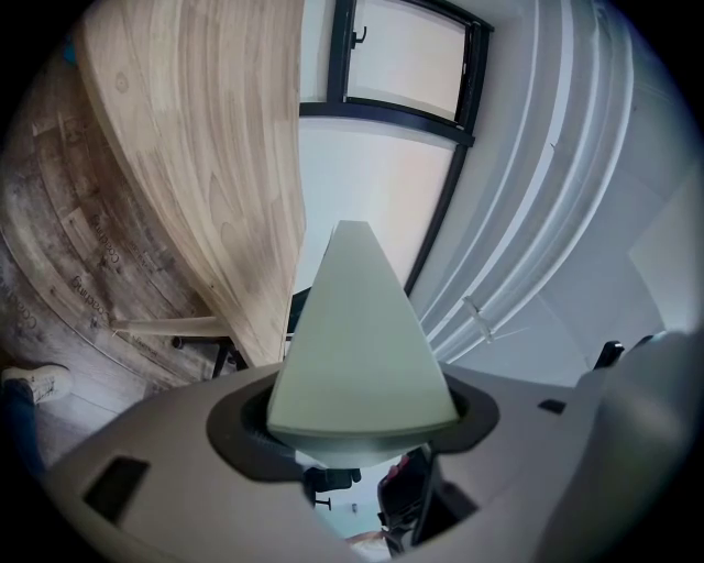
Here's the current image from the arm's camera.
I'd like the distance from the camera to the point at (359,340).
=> 4 inches
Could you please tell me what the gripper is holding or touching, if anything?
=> The gripper doesn't appear to be holding or touching any object.
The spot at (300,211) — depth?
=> 27 inches
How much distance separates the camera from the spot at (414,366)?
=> 3 inches
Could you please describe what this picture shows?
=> This is a sideways fisheye view of a room with a light wooden table, a wood-patterned floor, a dark-framed window or partition and white walls, with a grey device and a pale green wedge-shaped part in the foreground.
